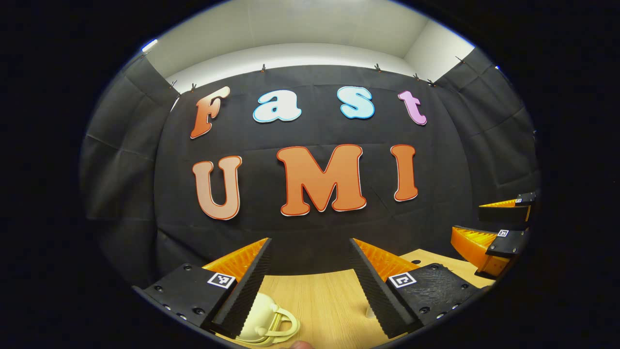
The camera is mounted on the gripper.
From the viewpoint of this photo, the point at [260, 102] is 72 cm away.
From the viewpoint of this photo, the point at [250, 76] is 73 cm away.
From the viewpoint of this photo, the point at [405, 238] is 71 cm away.
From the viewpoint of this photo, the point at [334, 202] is 70 cm away.
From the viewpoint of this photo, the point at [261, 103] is 72 cm away.
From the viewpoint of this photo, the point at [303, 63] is 80 cm away.
